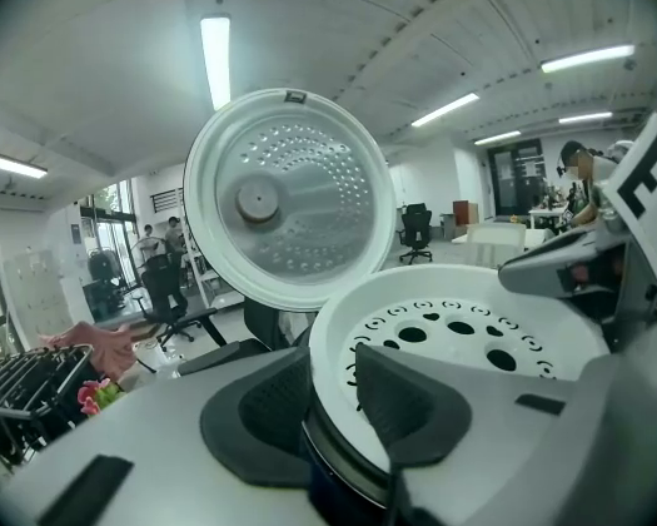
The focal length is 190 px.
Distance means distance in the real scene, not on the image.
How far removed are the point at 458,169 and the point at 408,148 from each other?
146.7 centimetres

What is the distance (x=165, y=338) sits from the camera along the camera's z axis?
1.94m

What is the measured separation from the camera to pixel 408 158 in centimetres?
454.7

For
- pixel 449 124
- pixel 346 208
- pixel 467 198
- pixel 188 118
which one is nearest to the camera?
pixel 346 208

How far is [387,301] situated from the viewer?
0.622 ft

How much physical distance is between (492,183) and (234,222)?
715.5cm

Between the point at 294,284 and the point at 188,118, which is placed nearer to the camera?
the point at 294,284

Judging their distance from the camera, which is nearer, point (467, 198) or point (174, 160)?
point (174, 160)

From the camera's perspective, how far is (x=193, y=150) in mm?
136

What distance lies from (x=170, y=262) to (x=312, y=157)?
101.21 inches

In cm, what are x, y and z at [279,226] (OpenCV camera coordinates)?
(-5.3, -4.0, 19.9)

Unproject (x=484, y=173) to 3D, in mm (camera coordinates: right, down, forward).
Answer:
(4769, -2716, 4393)

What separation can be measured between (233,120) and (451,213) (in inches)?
208.38

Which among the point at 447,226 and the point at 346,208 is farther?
the point at 447,226

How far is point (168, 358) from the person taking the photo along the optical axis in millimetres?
1646

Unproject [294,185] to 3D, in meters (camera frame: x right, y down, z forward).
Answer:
(-0.039, -0.088, 0.204)

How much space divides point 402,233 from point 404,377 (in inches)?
147.65

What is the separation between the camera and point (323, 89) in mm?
2027

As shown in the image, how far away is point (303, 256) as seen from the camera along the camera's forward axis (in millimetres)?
215

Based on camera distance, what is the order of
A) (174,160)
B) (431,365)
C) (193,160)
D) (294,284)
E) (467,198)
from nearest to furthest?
(431,365) → (193,160) → (294,284) → (174,160) → (467,198)

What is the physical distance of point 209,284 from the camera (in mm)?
2921

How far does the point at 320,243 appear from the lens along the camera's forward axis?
8.90 inches

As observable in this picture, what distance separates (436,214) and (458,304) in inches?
212.80
